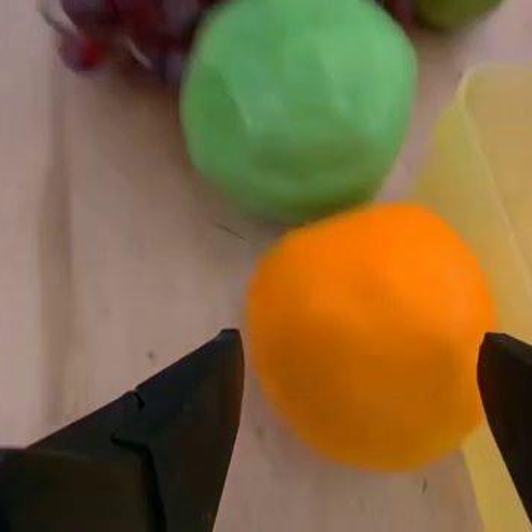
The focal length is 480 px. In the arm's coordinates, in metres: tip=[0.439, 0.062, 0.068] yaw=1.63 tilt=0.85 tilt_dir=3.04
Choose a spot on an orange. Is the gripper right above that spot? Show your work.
Orange: at (371, 333)
Spot straight below the gripper: (359, 348)
Error right in the picture ≈ 0.002 m
Error up in the picture ≈ 0.003 m
Picture right, in the arm's axes = (cos(yaw), sin(yaw)) = (cos(1.63), sin(1.63)) = (-0.059, 0.998)
Picture up, in the arm's axes = (-sin(yaw), cos(yaw)) = (-0.998, -0.059)
Move = error right * picture right + error up * picture up = 0.002 * (-0.059, 0.998) + 0.003 * (-0.998, -0.059) = (-0.003, 0.002) m
Goal = tip + move = (0.439, 0.062) + (-0.003, 0.002) = (0.436, 0.064) m
Distance to move = sqrt((-0.003)^2 + 0.002^2) = 0.004 m
Lined up (within 0.02 m)? 0.004 < 0.02, so yes
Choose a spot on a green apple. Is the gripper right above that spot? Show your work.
Green apple: at (299, 96)
Spot straight below the gripper: (359, 348)
Error right in the picture ≈ -0.017 m
Error up in the picture ≈ 0.067 m
Picture right, in the arm's axes = (cos(yaw), sin(yaw)) = (cos(1.63), sin(1.63)) = (-0.059, 0.998)
Picture up, in the arm's axes = (-sin(yaw), cos(yaw)) = (-0.998, -0.059)
Move = error right * picture right + error up * picture up = -0.017 * (-0.059, 0.998) + 0.067 * (-0.998, -0.059) = (-0.066, -0.021) m
Goal = tip + move = (0.439, 0.062) + (-0.066, -0.021) = (0.373, 0.041) m
Distance to move = sqrt((-0.066)^2 + (-0.021)^2) = 0.069 m
Lined up (within 0.02 m)? 0.069 >= 0.02, so no
